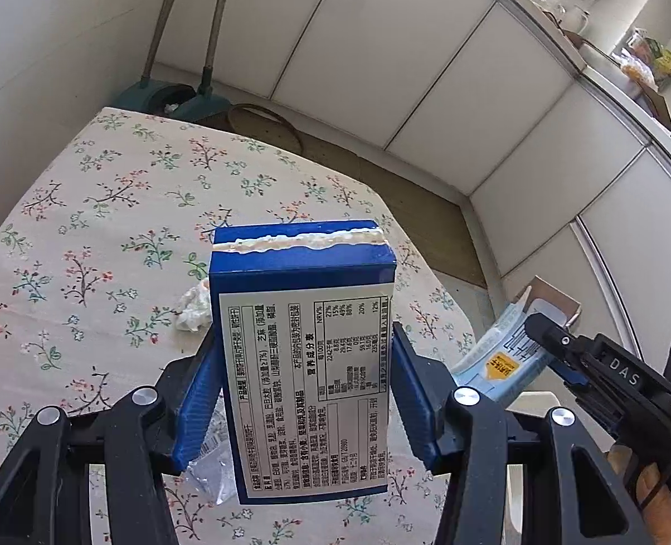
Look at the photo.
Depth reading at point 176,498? 20.3 cm
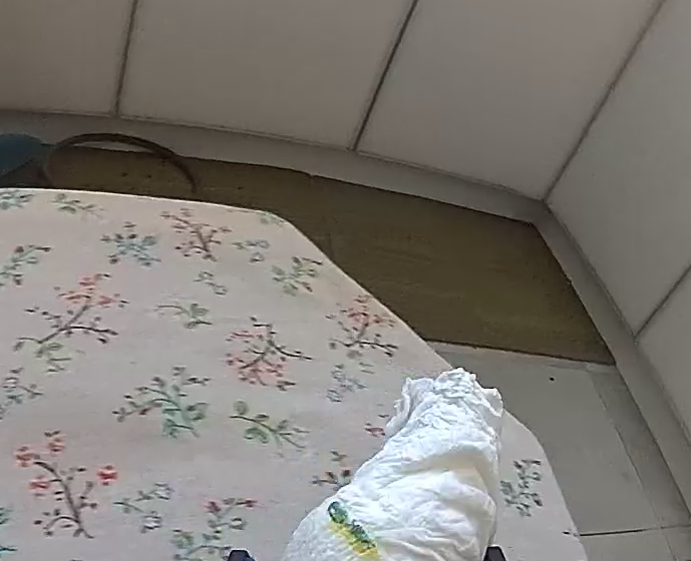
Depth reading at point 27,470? 27.5 cm
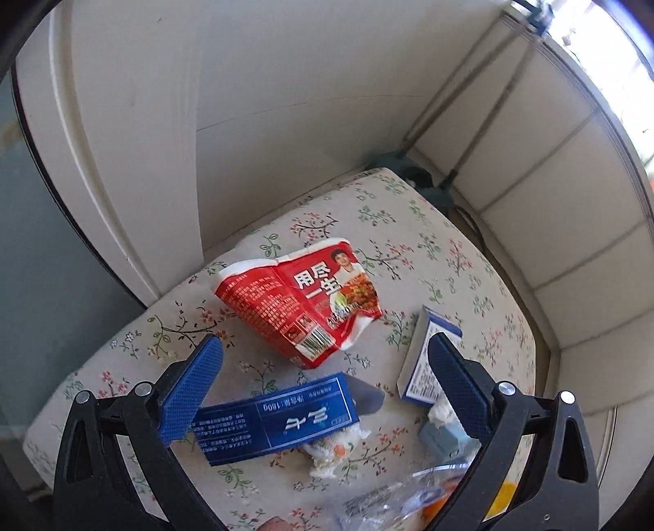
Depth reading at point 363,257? 28.4 cm
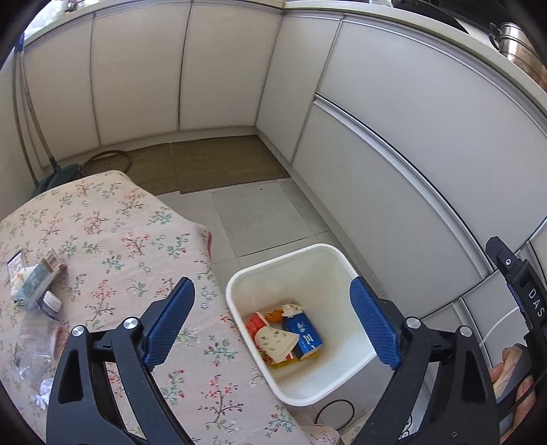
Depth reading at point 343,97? 52.7 cm
